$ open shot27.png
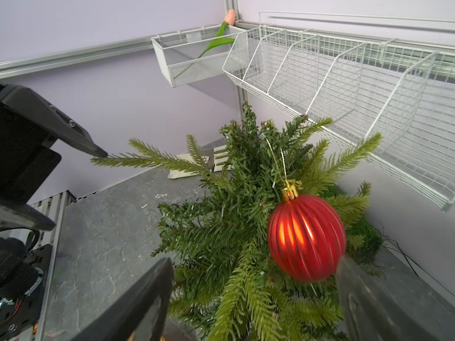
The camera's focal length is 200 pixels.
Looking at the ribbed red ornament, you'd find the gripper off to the left in this shot.
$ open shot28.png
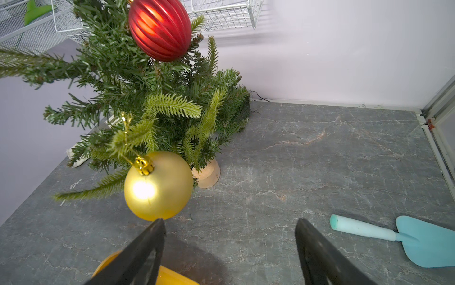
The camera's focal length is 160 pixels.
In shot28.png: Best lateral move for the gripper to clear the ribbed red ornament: right.
